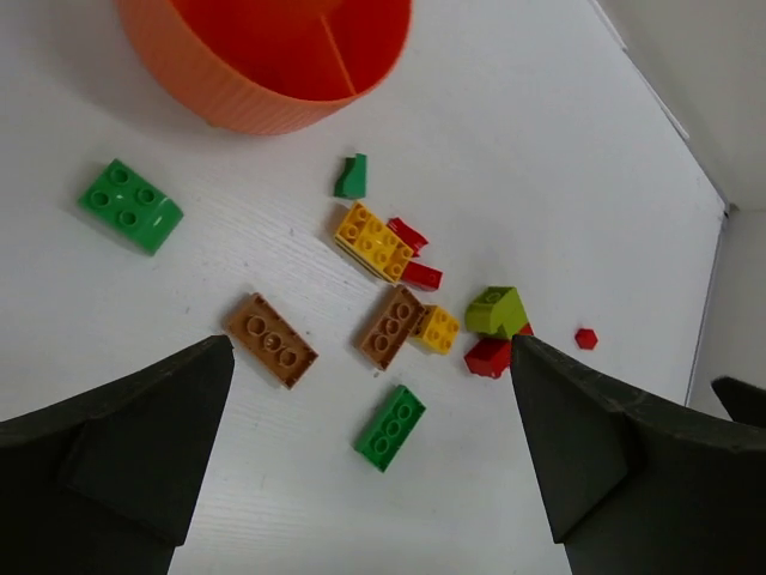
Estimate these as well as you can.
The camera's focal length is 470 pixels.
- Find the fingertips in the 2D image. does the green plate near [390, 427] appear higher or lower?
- Lower.
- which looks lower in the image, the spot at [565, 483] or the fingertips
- The spot at [565, 483].
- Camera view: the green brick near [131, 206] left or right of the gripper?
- Left.
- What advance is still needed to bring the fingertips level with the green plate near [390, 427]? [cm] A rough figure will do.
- Around 7 cm.
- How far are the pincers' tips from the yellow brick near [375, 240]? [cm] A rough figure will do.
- Around 21 cm.
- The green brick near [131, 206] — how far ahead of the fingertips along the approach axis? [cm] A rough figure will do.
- Around 12 cm.
